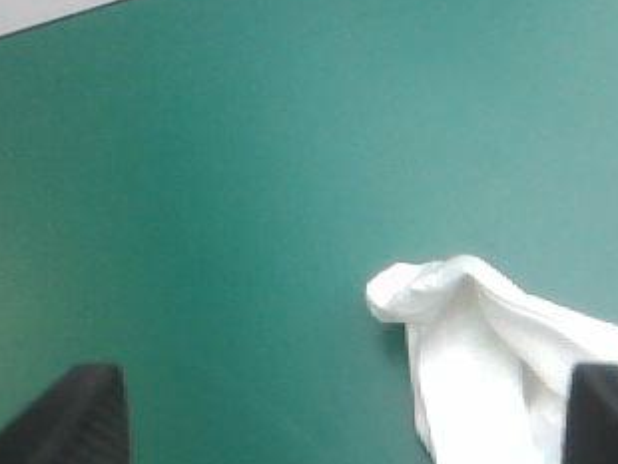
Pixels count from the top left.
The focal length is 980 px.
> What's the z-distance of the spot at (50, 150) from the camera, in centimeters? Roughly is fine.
Around 45 cm.
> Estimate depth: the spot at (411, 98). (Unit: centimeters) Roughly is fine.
Roughly 42 cm.
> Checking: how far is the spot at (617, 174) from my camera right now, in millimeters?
It's 389 mm away.
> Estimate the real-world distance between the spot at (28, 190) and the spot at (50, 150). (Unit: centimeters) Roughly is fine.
They're about 2 cm apart.
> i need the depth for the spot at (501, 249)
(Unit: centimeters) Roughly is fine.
It's about 39 cm away.
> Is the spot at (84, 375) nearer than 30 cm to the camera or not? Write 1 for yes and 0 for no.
1
